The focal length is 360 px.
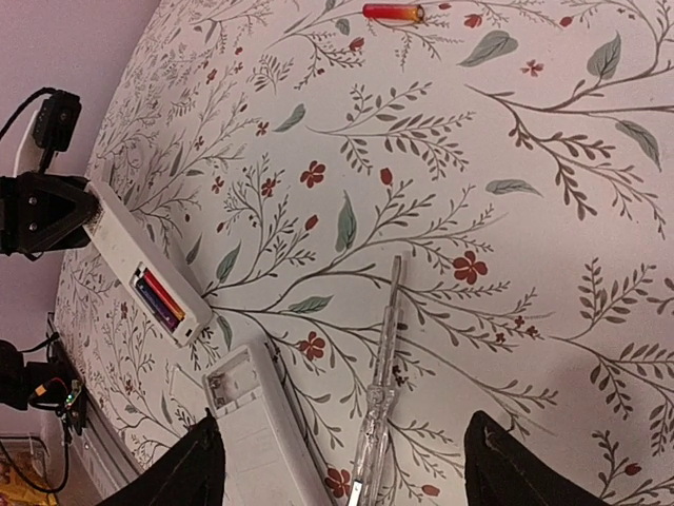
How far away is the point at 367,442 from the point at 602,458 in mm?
102

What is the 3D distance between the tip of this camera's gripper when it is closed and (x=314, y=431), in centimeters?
8.7

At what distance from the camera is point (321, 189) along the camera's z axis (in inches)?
7.78

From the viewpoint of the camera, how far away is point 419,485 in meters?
0.134

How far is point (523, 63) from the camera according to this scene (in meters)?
0.143

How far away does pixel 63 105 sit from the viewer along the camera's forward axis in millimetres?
234

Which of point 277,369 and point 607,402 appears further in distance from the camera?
point 277,369

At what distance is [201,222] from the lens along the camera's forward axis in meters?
0.259

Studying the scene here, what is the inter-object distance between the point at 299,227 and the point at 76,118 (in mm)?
250

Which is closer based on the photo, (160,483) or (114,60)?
(160,483)

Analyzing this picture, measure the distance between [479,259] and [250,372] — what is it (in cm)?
14.0

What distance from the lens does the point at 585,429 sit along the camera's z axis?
0.103 meters

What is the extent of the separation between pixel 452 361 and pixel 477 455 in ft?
0.195

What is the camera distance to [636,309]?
10.2 centimetres

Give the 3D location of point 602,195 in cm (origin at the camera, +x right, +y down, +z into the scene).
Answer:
(10.6, -2.2, 11.6)

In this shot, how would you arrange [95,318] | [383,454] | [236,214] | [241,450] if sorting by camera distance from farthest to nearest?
[95,318]
[236,214]
[241,450]
[383,454]

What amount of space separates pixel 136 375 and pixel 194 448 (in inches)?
10.52

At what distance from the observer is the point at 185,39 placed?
1.259 feet

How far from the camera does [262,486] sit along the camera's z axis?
15.9 cm

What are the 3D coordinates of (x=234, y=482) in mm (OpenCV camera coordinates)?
(-68, 150, 194)

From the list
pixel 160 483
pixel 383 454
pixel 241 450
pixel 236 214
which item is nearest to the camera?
pixel 160 483

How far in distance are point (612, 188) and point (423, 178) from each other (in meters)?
0.086

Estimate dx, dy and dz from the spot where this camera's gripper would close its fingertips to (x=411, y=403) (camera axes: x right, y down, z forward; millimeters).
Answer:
(30, 14, 53)

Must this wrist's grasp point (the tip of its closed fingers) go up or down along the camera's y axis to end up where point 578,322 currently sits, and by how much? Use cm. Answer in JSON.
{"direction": "up", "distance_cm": 2.5}

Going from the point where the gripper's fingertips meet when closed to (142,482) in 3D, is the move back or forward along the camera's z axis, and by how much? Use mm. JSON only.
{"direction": "back", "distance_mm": 35}

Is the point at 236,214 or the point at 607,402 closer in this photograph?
the point at 607,402

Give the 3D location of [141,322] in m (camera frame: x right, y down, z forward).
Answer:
(-0.180, 0.064, 0.290)
